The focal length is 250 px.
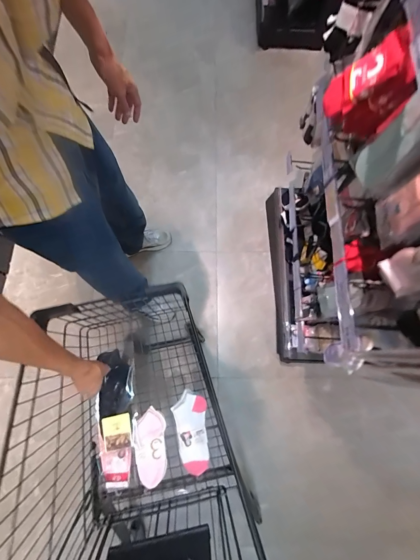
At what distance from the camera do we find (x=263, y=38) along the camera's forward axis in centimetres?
156.0

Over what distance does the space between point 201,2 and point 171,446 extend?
250.1cm

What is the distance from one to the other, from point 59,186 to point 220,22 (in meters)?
1.941

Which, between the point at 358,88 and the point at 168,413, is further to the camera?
the point at 168,413

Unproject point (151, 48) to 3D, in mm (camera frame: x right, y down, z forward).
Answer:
(-401, -1575, 1726)

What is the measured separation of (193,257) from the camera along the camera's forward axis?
1300mm

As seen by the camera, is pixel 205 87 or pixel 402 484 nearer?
pixel 402 484

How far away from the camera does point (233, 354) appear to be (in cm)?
120.1

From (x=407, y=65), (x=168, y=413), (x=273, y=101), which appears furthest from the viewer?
(x=273, y=101)

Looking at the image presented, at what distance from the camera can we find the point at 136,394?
2.355ft

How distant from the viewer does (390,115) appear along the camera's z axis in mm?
499

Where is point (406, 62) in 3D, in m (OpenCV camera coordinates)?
(0.335, -0.371, 0.433)

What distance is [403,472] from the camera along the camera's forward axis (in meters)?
1.023

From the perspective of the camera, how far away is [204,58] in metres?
1.616

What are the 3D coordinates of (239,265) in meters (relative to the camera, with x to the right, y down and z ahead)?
(0.152, -0.077, 1.307)

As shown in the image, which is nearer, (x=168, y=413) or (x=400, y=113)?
(x=400, y=113)

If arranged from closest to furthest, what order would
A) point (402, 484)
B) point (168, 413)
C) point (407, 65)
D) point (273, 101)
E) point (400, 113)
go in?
point (407, 65) → point (400, 113) → point (168, 413) → point (402, 484) → point (273, 101)

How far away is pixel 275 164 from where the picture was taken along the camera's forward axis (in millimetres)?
1401

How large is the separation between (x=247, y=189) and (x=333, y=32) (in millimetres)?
790

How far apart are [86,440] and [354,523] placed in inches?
44.02

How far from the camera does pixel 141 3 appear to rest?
5.788ft

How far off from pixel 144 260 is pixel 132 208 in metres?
0.477

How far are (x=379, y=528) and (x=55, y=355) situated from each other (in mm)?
1339
